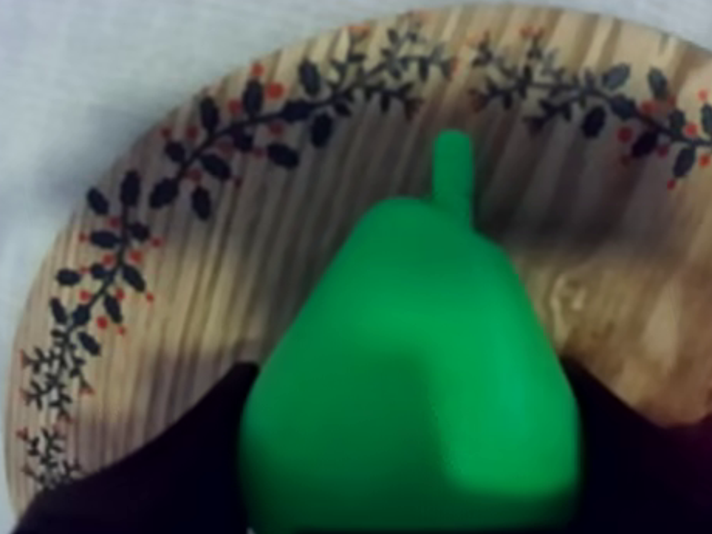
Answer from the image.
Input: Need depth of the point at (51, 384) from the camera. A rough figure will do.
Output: around 16 cm
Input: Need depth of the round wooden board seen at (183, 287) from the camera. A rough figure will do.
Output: around 16 cm
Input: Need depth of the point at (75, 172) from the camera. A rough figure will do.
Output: around 16 cm
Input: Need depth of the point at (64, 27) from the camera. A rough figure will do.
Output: around 16 cm
